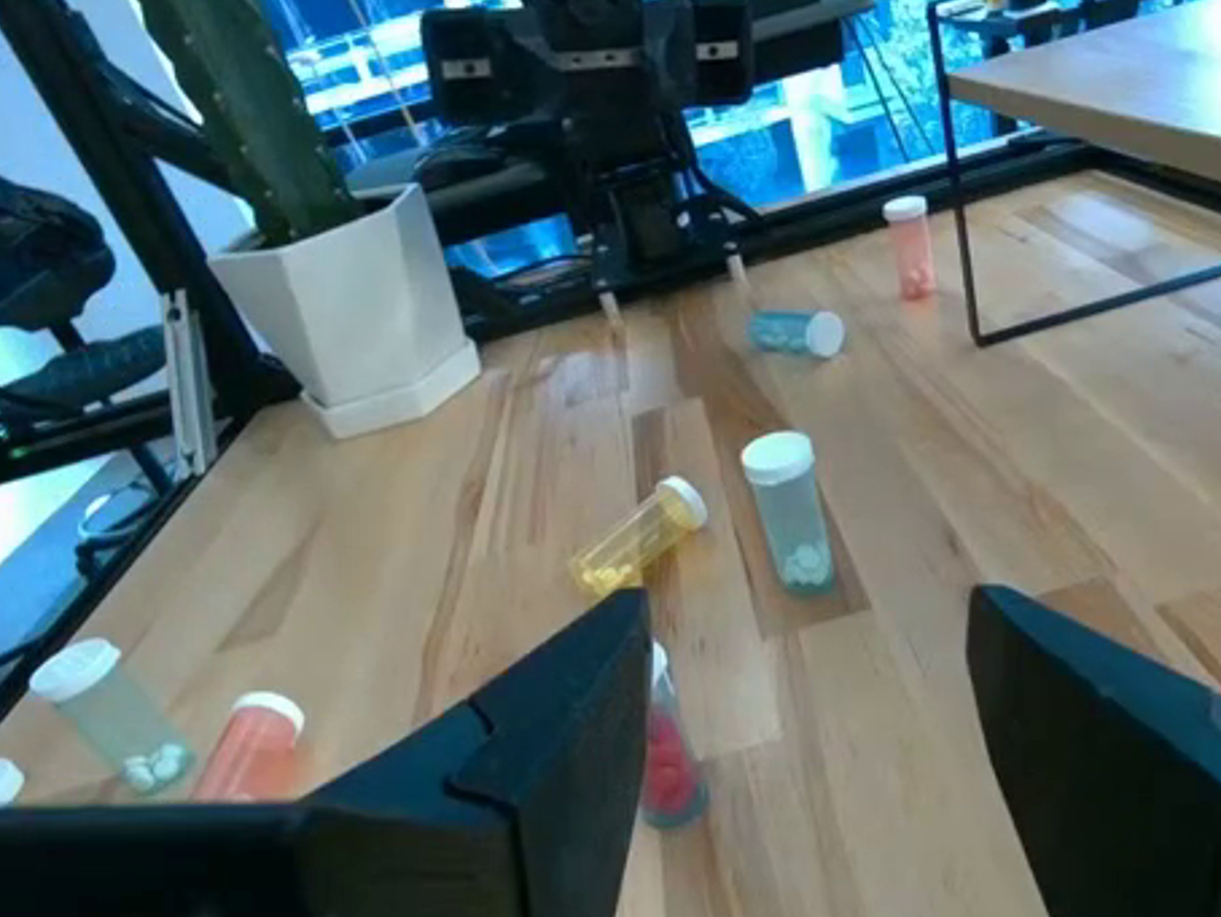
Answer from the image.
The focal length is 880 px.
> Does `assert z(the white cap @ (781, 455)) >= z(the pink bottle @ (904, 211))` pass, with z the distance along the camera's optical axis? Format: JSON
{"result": "no"}
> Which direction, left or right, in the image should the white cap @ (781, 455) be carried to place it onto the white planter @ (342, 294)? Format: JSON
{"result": "left"}
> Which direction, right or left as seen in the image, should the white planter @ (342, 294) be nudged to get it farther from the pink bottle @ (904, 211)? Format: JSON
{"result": "left"}
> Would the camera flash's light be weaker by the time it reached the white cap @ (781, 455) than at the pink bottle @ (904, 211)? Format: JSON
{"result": "no"}
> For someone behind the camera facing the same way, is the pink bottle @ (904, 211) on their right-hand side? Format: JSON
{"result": "yes"}
